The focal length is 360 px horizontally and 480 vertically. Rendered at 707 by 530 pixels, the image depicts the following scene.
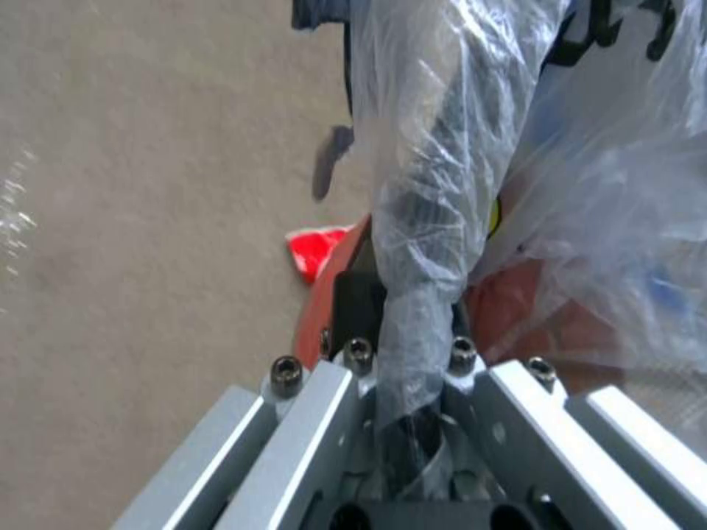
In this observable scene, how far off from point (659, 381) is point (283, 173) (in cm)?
59.2

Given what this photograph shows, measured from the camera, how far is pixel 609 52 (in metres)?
0.141

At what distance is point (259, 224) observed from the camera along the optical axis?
61.0 cm

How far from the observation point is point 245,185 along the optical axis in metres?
0.630

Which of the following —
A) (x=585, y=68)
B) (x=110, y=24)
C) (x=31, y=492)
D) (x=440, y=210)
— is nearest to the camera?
(x=440, y=210)

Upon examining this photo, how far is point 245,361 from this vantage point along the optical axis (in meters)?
0.512

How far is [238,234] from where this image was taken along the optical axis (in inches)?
23.17

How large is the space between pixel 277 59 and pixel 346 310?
0.785 metres

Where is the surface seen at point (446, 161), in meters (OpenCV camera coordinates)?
(0.024, -0.020, 0.093)

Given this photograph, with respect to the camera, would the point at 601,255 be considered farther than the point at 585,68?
Yes

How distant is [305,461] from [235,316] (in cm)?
49.6

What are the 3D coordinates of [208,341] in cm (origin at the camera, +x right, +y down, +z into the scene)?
(-20.4, 8.1, 50.3)

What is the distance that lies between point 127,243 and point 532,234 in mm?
529

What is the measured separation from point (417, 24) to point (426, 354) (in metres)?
0.066

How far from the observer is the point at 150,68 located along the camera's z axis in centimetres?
65.0

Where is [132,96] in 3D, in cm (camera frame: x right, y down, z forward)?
(-37.8, -21.5, 61.2)

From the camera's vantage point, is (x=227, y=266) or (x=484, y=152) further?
(x=227, y=266)

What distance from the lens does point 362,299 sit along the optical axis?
114 millimetres

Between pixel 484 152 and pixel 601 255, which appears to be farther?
pixel 601 255

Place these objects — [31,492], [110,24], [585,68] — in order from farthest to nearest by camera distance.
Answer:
1. [110,24]
2. [31,492]
3. [585,68]

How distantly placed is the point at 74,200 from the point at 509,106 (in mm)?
601

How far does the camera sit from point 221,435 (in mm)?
73

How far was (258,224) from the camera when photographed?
0.611m
